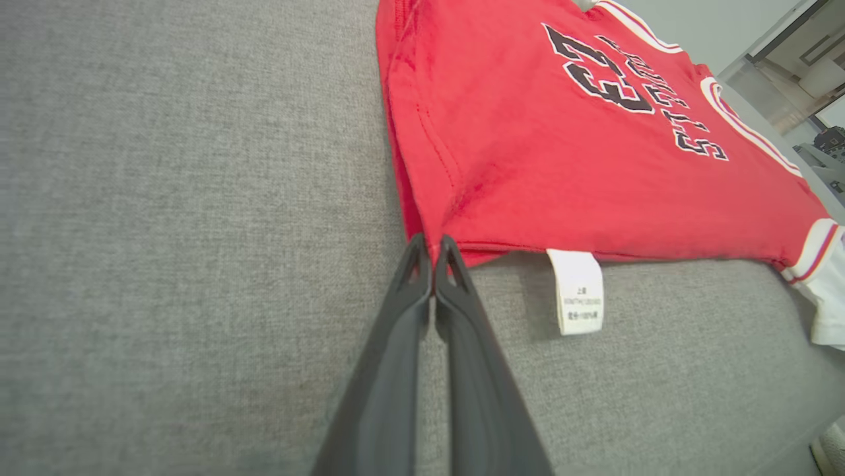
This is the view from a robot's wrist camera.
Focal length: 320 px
<question>I need the 3D location of the white care label in the camera's coordinate frame (x right, y down, z forward). What is it in centimeters?</question>
<answer>[5.9, 2.1, 11.9]</answer>
